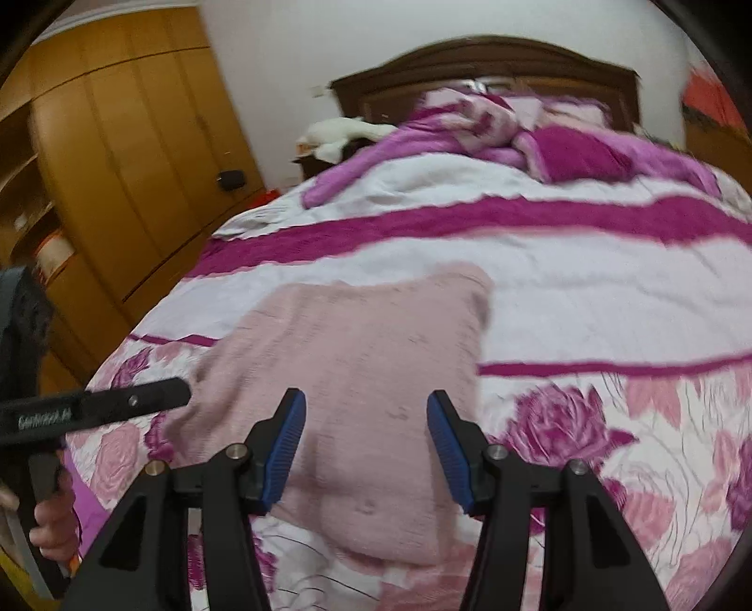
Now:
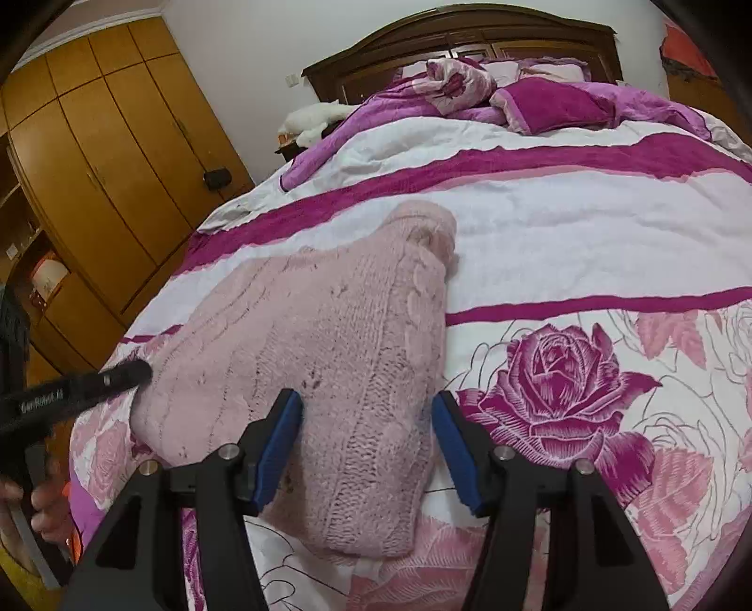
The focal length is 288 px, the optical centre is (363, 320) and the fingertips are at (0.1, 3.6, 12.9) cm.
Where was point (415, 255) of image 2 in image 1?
[450, 309]
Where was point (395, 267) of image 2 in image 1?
[430, 317]
